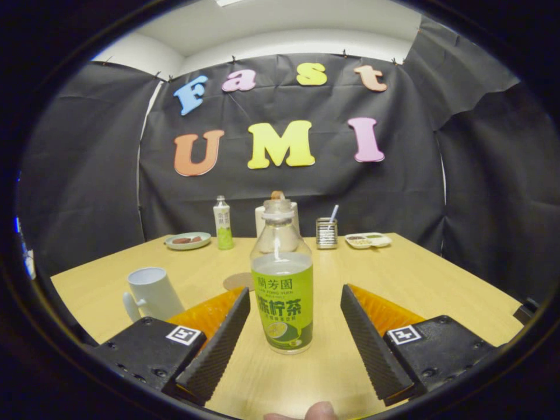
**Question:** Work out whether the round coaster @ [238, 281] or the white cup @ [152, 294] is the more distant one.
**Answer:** Farther: the round coaster

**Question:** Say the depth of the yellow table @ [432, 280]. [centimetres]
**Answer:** The camera is 26.4 cm from the yellow table @ [432, 280].

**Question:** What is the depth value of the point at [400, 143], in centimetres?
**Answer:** The point at [400, 143] sits about 72.3 cm away.

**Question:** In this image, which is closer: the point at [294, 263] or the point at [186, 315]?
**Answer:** I'd say the point at [186, 315].

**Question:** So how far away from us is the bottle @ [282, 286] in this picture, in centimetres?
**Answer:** The depth is 15.1 cm.

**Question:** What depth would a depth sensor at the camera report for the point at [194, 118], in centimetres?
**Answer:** 91.5 cm, roughly.

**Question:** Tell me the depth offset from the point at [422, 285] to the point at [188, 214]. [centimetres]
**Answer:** The gap is 66.0 cm.

